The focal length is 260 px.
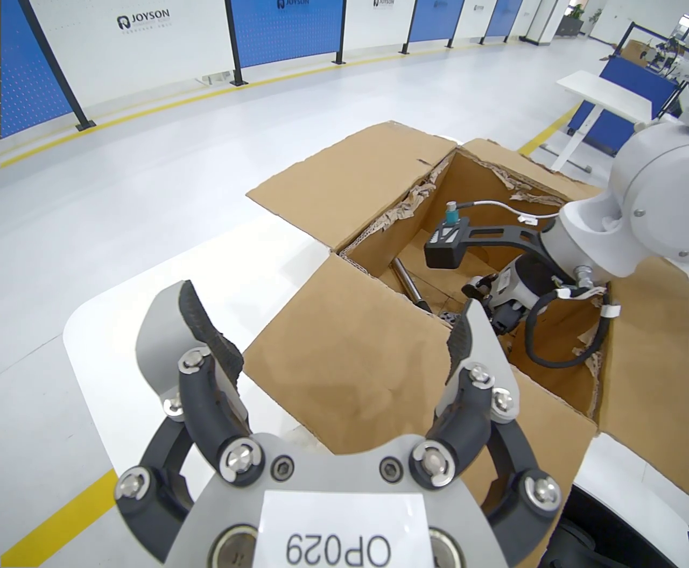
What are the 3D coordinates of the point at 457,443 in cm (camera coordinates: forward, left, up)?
(6.5, -3.2, -4.0)

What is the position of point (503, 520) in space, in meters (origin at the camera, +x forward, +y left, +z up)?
(0.062, -0.044, -0.060)

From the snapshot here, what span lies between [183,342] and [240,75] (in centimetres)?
336.6

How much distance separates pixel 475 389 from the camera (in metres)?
0.075

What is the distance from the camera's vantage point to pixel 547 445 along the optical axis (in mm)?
157

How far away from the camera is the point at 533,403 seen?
0.168 meters

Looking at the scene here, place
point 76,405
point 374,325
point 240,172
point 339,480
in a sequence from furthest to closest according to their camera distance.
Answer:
point 240,172, point 76,405, point 374,325, point 339,480

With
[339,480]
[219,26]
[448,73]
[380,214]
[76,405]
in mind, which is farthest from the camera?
[448,73]

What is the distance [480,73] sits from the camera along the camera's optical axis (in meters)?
3.311

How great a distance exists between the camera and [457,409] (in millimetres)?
73

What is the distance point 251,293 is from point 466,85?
3.940m

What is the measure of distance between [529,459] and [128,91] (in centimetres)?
315.0

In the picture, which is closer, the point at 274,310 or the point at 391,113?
the point at 274,310

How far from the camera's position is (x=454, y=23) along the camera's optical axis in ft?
11.955

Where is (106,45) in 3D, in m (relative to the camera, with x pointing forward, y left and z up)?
(1.692, 1.708, 1.837)

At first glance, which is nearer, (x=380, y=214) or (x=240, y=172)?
(x=380, y=214)

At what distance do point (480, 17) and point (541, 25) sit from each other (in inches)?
70.03

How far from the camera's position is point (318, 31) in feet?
8.862

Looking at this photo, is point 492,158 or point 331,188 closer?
point 331,188

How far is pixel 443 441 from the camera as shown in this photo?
66 millimetres

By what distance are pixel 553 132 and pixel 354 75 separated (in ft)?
7.244

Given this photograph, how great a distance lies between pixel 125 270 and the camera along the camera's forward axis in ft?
3.837

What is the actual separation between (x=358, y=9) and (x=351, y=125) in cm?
194.6
